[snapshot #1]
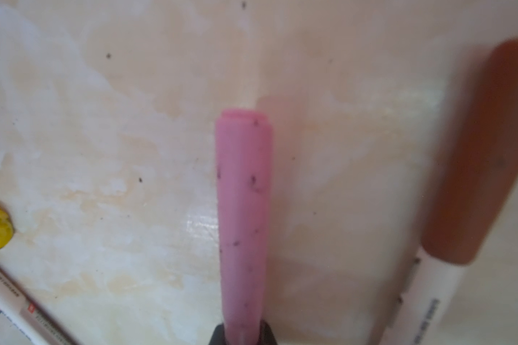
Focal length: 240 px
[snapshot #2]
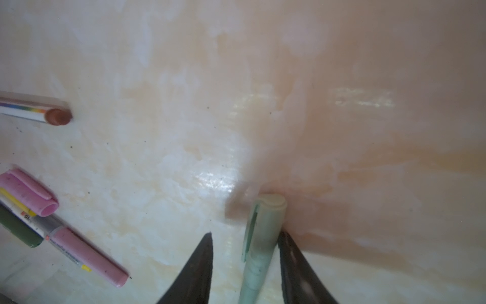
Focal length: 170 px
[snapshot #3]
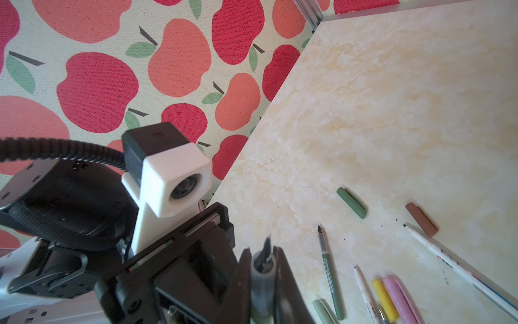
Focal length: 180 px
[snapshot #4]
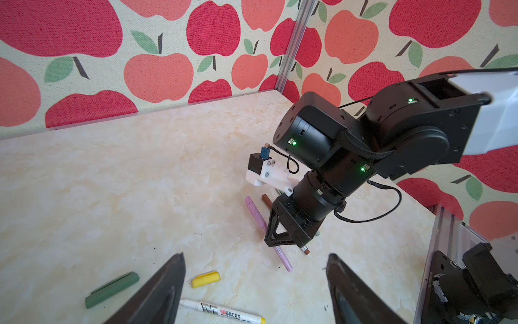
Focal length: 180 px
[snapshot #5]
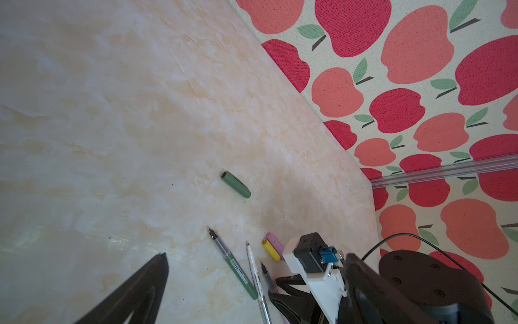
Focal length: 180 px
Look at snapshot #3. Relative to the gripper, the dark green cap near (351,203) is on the right.
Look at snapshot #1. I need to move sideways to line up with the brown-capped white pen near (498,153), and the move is 5.2 cm right.
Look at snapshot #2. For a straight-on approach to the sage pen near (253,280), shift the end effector 0.6 cm right and 2.7 cm down.
